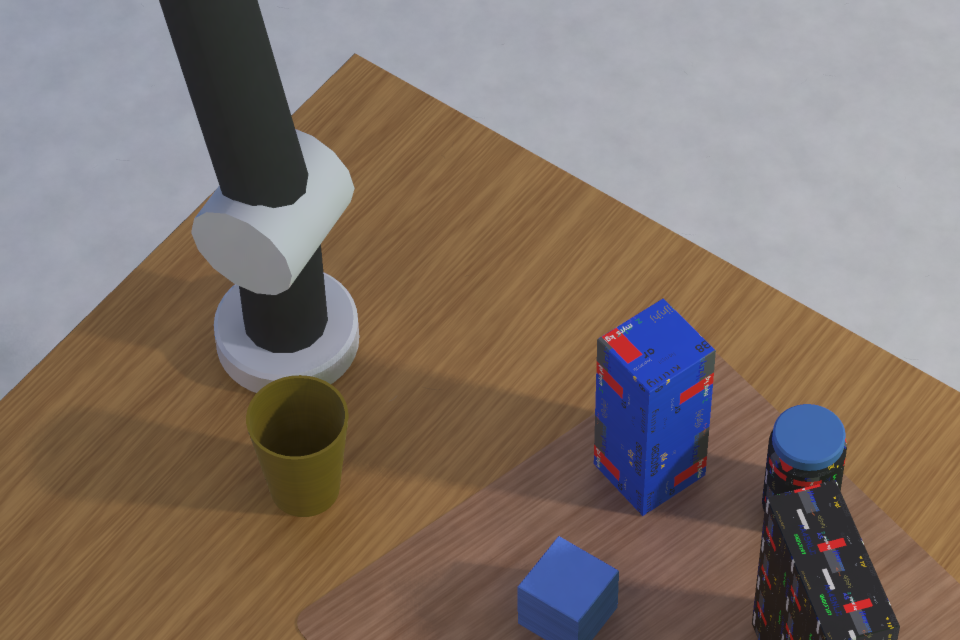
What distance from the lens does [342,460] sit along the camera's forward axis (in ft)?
8.690

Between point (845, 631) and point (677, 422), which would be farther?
point (677, 422)

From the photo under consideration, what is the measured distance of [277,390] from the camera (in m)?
2.640

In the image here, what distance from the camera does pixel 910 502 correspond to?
2683 mm

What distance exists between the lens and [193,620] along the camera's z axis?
2.620 m

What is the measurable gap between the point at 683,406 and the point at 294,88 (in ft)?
4.628

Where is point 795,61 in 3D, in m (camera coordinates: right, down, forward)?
(0.413, -0.338, 3.888)

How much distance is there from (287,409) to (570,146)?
1218 millimetres

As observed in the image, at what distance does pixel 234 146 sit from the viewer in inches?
99.41

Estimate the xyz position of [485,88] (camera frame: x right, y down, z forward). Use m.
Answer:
(0.007, -0.301, 3.867)

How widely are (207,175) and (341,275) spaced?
0.975 meters

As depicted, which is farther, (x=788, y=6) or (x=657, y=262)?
(x=788, y=6)

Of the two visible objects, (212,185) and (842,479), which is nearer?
(842,479)

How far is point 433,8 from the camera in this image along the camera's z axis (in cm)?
395.3

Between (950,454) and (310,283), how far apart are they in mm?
604

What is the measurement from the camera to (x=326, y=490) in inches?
104.46

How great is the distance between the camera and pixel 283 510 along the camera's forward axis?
105.67 inches
